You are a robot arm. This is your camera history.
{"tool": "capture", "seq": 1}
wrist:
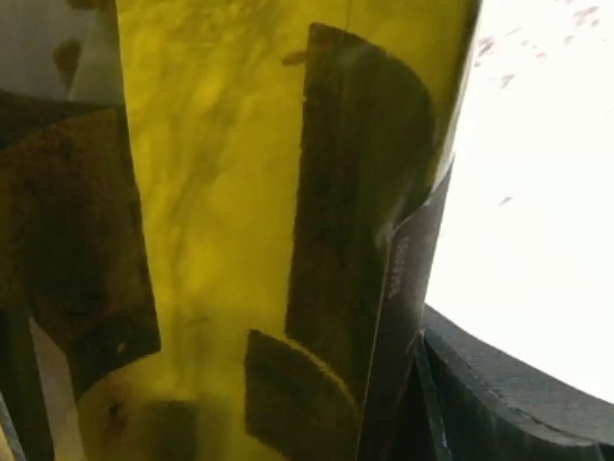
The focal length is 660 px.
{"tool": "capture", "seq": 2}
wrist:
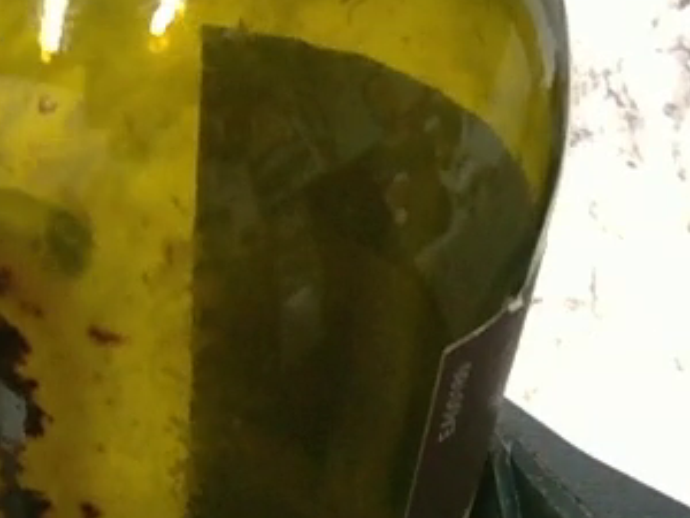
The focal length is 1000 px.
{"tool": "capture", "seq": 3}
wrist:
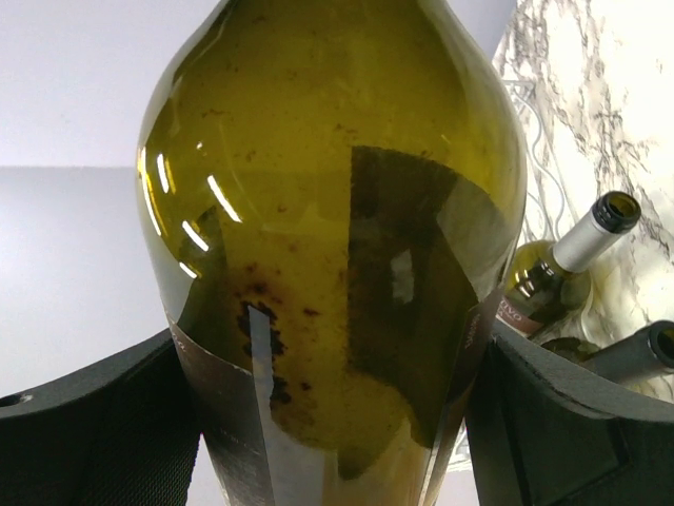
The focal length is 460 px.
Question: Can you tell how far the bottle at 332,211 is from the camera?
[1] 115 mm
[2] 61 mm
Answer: [2] 61 mm

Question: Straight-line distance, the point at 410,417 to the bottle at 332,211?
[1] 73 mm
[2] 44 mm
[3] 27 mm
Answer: [2] 44 mm

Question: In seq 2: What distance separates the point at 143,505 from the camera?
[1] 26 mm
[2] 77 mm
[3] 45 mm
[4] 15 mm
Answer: [2] 77 mm

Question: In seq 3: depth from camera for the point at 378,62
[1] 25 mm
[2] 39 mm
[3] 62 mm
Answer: [3] 62 mm

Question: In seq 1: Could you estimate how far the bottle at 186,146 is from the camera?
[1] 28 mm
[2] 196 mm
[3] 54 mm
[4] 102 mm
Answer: [3] 54 mm

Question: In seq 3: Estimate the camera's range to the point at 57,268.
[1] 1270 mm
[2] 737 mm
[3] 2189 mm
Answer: [2] 737 mm

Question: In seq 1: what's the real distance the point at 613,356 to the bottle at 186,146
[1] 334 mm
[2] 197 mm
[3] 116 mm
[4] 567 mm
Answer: [1] 334 mm

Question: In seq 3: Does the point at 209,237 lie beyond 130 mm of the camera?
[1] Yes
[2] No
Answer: [2] No

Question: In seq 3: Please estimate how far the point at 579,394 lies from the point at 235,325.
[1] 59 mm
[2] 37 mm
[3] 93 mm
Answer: [1] 59 mm

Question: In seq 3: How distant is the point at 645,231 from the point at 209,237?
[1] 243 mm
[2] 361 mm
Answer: [2] 361 mm

